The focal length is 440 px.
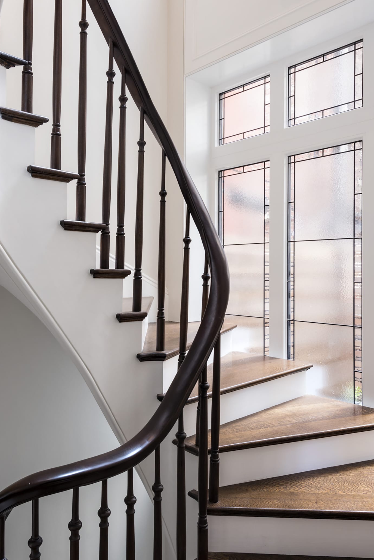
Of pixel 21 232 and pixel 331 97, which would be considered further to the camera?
pixel 331 97

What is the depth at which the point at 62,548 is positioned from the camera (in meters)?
2.58

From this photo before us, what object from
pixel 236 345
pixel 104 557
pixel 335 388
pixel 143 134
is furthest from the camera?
pixel 236 345

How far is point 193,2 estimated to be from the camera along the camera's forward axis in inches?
122

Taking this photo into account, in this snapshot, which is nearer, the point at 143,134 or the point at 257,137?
the point at 143,134

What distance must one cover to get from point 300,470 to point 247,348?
1153 millimetres

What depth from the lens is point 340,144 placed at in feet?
8.18

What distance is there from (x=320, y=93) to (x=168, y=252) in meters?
1.45

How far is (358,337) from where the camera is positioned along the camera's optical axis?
2.44m

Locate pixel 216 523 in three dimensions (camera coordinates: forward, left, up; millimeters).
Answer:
(1659, -107, -892)

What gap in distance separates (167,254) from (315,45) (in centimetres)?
165

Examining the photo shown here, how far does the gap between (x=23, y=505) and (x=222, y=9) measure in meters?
3.25

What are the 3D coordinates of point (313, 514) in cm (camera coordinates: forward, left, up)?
(157, -44, -81)

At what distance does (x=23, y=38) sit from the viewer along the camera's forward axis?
1.60m

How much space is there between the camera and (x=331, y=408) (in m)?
2.26

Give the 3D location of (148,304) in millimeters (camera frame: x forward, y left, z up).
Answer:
(2323, 199, -129)

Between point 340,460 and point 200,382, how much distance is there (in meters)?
0.86

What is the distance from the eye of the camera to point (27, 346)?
258 cm

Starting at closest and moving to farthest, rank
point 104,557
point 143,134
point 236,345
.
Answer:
1. point 104,557
2. point 143,134
3. point 236,345

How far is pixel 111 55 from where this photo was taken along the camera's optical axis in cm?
169

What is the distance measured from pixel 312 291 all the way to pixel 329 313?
0.53ft

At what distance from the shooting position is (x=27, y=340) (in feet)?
8.48

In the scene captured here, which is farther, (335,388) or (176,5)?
(176,5)
